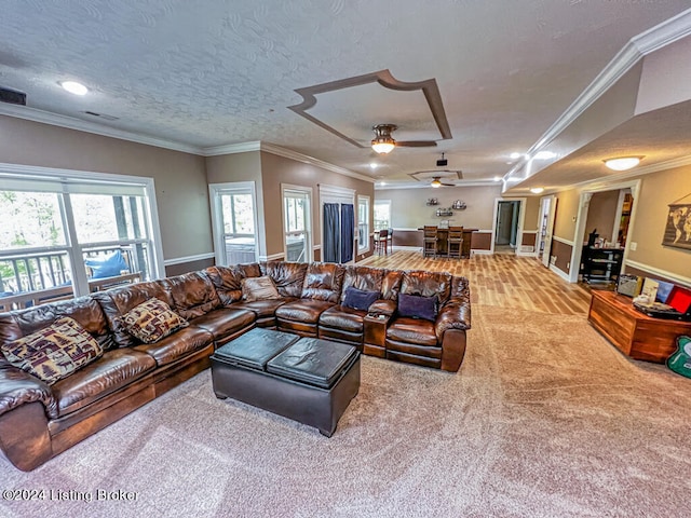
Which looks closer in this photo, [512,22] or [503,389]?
[512,22]

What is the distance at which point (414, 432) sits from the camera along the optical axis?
208 centimetres

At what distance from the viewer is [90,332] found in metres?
2.50

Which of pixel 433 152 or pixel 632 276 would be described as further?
pixel 433 152

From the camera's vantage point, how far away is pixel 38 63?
2010 millimetres

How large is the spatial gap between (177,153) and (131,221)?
4.17ft

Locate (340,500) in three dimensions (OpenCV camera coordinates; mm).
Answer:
(-28, 1367, 1589)

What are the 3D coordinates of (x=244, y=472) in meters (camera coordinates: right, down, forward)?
(-0.63, 1.34, 1.76)

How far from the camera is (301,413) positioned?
6.82 feet

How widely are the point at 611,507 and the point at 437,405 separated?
1.08 meters

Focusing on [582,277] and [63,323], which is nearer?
[63,323]

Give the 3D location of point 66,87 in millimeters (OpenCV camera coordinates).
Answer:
(-2400, -1471, 2412)

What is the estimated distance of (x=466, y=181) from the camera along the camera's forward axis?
9914 mm

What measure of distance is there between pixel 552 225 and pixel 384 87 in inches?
307

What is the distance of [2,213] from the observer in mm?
2941

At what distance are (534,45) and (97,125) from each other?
4566mm

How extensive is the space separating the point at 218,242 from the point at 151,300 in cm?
234

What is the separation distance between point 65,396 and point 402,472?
229cm

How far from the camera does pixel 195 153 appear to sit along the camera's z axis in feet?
15.4

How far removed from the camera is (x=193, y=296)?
338cm

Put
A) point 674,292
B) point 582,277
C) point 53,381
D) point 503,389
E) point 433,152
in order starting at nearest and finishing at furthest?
point 53,381 < point 503,389 < point 674,292 < point 433,152 < point 582,277

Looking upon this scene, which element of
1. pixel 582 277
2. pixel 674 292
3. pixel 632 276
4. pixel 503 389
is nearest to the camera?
pixel 503 389

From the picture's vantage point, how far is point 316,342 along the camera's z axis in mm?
2555
